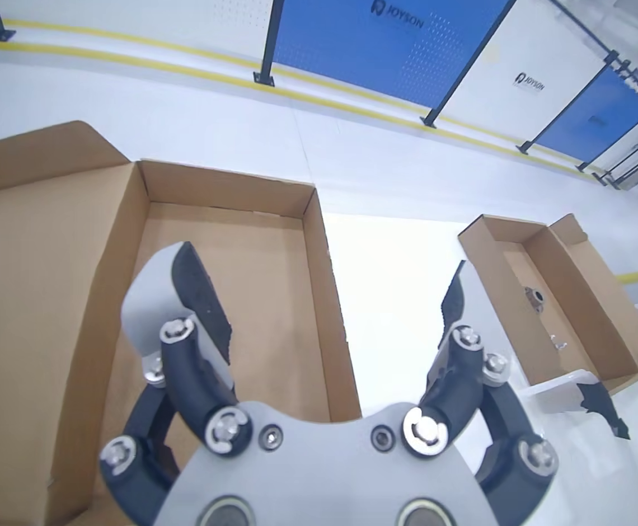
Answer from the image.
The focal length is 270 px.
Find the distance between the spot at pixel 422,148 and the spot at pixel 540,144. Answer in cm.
185.4 centimeters
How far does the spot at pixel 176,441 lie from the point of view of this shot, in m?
0.232 meters
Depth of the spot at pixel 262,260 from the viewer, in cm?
35.2 centimeters
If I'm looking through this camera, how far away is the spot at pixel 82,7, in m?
1.051 meters
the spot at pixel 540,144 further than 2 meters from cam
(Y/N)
Y
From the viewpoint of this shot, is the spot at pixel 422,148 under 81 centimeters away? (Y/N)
N
